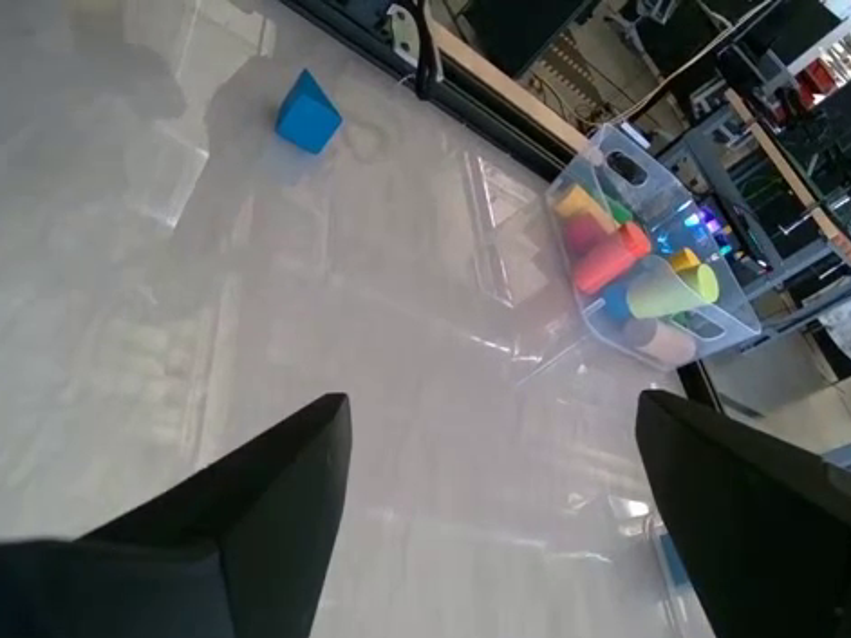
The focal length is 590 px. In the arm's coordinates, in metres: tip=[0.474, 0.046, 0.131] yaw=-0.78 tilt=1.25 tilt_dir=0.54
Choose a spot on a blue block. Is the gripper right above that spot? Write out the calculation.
Blue block: pixel (309, 118)
Spot straight below the gripper: (218, 623)
Error right in the picture: about -0.033 m, ignoring height (the point only appears right of the landing spot because of the viewpoint)
Error up in the picture: about 0.255 m
Picture right, in the arm's axes = (cos(yaw), sin(yaw)) = (cos(-0.78), sin(-0.78)) = (0.711, -0.703)
Picture up, in the arm's axes = (-sin(yaw), cos(yaw)) = (0.703, 0.711)
Move = error right * picture right + error up * picture up = -0.033 * (0.711, -0.703) + 0.255 * (0.703, 0.711) = (0.156, 0.205) m
New position = tip + move = (0.474, 0.046) + (0.156, 0.205) = (0.630, 0.251) m
Distance to move = sqrt(0.156^2 + 0.205^2) = 0.258 m
Lined up (within 0.02 m)? 0.258 >= 0.02, so no
